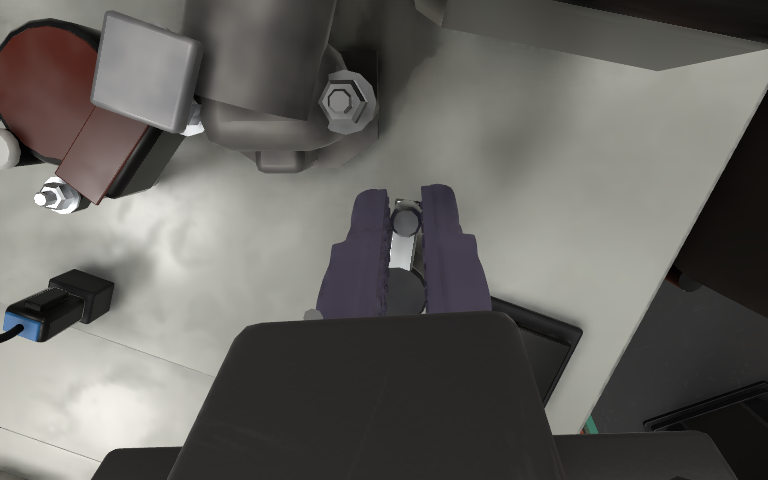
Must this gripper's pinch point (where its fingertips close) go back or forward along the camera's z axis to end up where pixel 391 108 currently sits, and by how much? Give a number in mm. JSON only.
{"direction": "forward", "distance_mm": 70}

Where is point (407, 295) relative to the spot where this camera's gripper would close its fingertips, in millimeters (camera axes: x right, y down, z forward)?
(1, 33, 14)

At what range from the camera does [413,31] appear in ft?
0.750

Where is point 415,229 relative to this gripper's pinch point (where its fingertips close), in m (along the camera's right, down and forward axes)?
(0.003, 0.008, -0.009)

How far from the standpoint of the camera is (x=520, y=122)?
0.773 ft

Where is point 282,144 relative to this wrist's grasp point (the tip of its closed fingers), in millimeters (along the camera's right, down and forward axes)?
(-48, -26, 16)

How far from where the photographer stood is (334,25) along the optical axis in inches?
9.08

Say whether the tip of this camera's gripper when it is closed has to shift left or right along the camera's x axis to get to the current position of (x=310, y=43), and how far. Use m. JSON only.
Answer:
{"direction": "left", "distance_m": 0.033}

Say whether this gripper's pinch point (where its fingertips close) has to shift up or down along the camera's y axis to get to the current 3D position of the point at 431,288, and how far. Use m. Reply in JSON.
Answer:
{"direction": "down", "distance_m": 0.023}

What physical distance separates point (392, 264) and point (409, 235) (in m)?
0.023

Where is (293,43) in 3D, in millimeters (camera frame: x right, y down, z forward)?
(-30, -66, 156)

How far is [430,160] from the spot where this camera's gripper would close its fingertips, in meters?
0.083

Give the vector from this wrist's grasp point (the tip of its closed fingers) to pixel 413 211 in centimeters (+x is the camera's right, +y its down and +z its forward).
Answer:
(0.2, 0.2, -1.0)

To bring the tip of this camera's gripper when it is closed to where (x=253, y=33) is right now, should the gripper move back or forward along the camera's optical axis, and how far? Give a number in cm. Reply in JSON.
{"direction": "back", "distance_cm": 1.9}

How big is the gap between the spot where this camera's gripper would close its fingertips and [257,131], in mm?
65

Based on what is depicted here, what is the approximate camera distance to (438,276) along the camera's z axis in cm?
11.3

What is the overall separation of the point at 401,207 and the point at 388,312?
48mm

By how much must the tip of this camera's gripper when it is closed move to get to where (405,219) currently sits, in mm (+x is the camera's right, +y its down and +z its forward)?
(-1, 5, -10)
